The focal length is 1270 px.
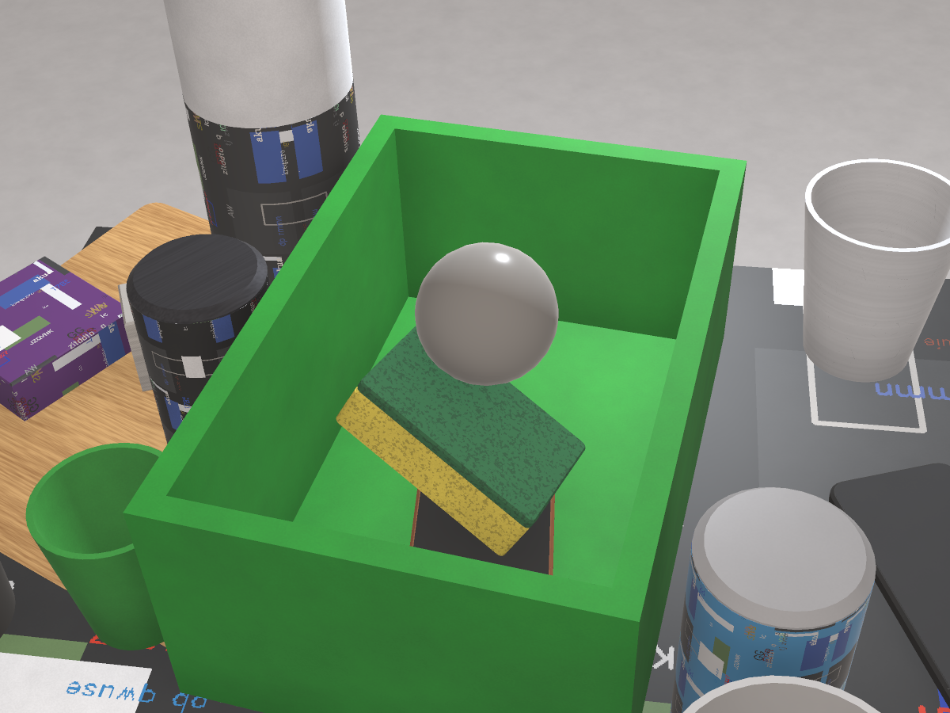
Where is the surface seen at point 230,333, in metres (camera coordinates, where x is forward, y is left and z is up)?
(0.587, 0.113, 0.010)

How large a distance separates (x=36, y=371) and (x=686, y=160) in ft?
1.200

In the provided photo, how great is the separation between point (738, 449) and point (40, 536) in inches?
13.72

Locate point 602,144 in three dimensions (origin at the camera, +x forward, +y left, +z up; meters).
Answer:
(0.673, -0.067, 0.112)

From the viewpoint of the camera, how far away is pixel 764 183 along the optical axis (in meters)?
2.297

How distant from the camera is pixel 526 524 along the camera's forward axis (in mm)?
575

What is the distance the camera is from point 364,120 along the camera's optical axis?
8.208ft

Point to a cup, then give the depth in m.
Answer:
[868, 282], 0.650 m

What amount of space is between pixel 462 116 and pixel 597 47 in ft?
1.261

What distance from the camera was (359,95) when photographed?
2.573m

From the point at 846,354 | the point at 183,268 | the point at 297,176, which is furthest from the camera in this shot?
the point at 846,354

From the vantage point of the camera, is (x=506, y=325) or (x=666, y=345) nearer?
(x=506, y=325)

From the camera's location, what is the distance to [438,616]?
18.70 inches

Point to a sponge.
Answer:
(462,442)

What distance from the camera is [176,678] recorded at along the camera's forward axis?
0.561m

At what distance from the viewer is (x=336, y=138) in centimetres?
65.4

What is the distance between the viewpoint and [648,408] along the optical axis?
0.690 m

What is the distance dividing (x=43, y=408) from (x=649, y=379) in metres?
0.337

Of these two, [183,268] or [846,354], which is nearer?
[183,268]
